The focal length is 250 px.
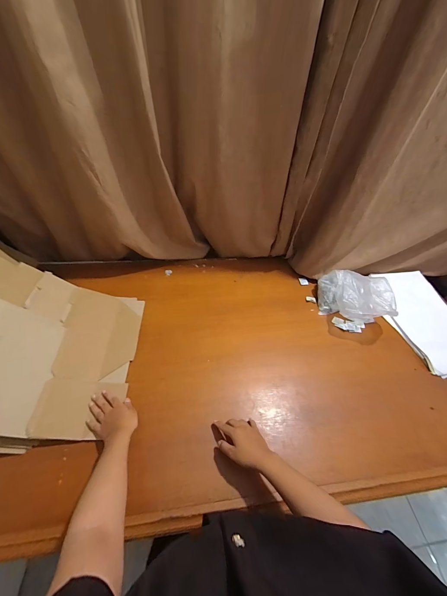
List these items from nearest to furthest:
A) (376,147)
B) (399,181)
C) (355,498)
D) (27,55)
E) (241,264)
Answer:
(27,55) < (355,498) < (376,147) < (399,181) < (241,264)

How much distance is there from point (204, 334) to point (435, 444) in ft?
2.10

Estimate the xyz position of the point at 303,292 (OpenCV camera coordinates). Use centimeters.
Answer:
(28.8, -1.9, 91.3)

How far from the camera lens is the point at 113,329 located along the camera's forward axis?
28.95 inches

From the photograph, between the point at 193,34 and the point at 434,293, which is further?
the point at 434,293

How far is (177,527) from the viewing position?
1.629 ft

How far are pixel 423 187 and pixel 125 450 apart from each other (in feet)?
3.26

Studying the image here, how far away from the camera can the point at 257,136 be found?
621 millimetres

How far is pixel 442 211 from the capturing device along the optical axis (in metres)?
0.80

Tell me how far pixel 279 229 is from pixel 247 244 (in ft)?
0.40

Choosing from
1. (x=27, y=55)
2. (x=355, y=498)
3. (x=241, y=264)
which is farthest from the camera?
(x=241, y=264)

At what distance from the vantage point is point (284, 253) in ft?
3.04

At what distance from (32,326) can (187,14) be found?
74.3cm

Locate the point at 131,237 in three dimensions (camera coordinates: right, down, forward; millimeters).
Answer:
(-285, -187, 783)

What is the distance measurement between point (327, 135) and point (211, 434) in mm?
756

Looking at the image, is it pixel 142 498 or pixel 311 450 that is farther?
pixel 311 450

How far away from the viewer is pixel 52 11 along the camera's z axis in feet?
1.35

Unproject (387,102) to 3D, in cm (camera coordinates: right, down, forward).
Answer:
(35.1, -41.8, 54.4)

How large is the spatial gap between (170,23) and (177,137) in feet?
0.64

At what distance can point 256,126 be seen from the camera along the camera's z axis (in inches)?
23.73

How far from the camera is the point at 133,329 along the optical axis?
75.4cm

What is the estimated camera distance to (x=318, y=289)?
0.88 metres

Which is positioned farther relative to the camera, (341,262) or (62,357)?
(341,262)
